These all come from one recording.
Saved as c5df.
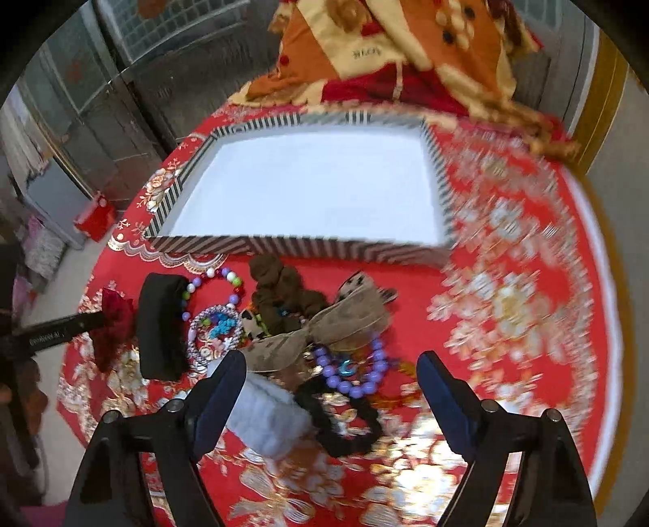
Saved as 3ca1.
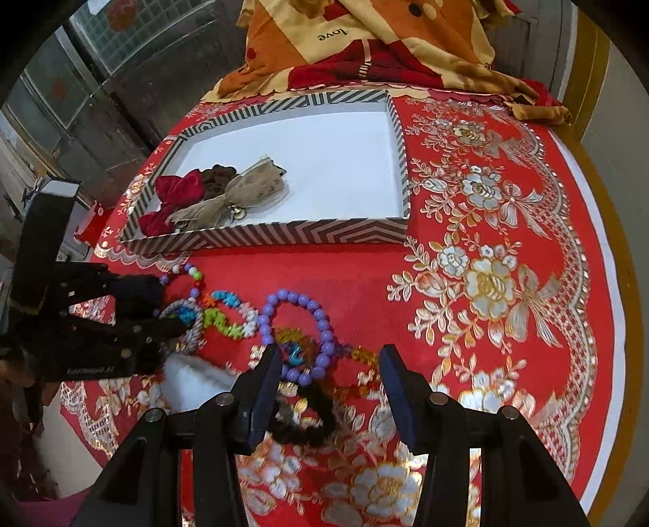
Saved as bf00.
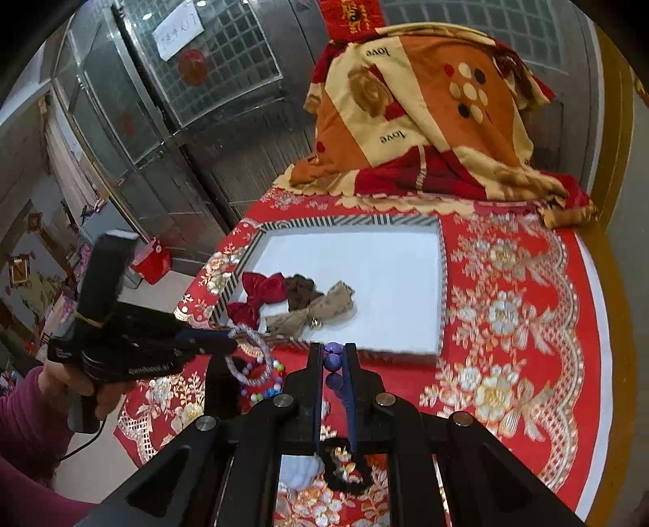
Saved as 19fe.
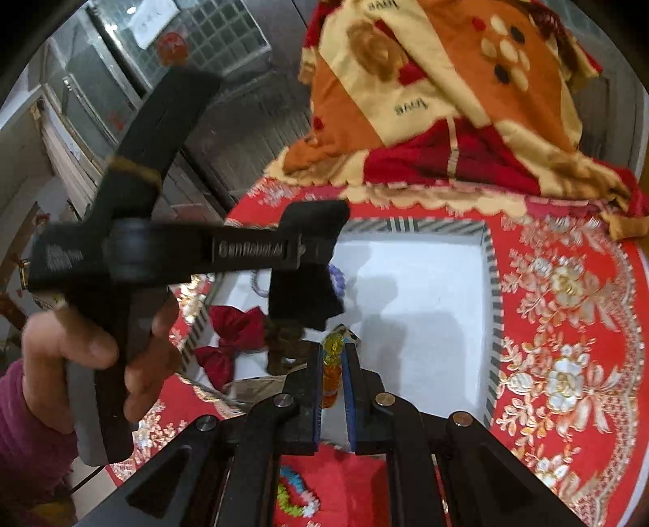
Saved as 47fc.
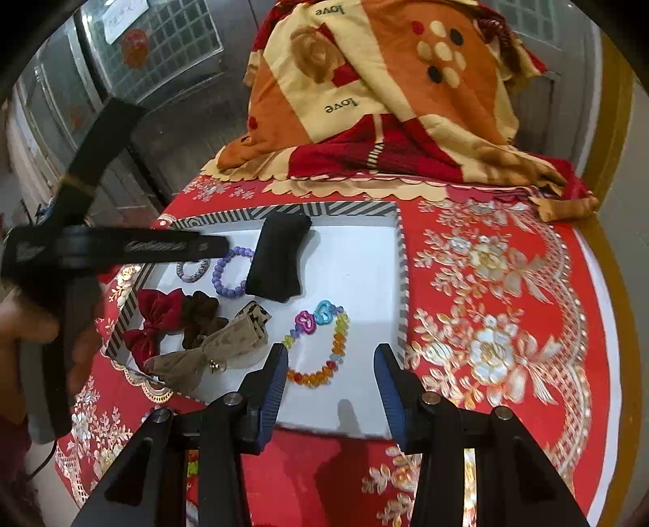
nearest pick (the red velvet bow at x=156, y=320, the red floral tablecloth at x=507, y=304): the red floral tablecloth
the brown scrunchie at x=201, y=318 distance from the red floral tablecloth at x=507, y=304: 12.1 in
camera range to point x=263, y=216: 11.7 in
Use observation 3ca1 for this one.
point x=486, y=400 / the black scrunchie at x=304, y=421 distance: 5.3 in
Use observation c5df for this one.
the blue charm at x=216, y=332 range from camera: 7.9 in
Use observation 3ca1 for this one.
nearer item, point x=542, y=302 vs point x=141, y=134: point x=542, y=302
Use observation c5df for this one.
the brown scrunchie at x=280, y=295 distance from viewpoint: 7.6 in
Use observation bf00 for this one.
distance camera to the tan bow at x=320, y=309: 12.5 in
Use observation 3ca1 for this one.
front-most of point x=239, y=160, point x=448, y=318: point x=448, y=318
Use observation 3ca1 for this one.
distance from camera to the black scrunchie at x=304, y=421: 6.4 in
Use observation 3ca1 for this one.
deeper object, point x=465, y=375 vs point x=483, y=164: point x=483, y=164
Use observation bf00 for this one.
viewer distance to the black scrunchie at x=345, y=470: 8.5 in
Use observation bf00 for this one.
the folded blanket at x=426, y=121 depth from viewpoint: 15.8 in
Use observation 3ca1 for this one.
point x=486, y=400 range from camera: 5.6 in
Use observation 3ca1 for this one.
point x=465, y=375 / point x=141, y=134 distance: 57.4 in
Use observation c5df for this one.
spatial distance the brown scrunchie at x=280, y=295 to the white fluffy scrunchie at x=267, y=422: 3.7 in
